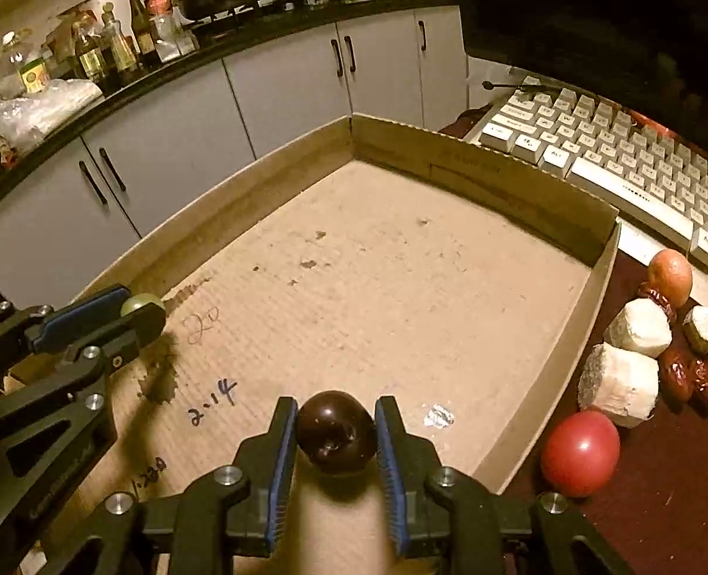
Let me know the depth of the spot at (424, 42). 115.2 cm.
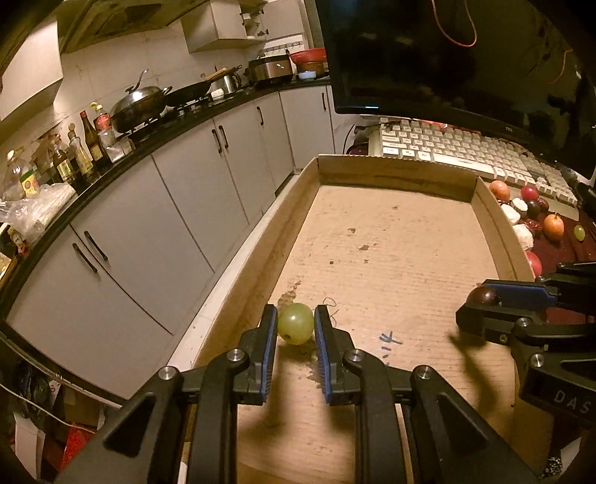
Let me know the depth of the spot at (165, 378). 6.1 cm.
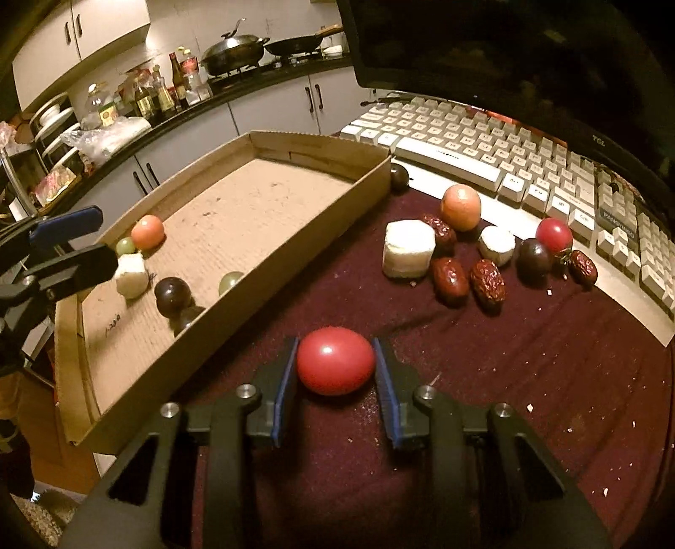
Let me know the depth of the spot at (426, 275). 15.4 cm.
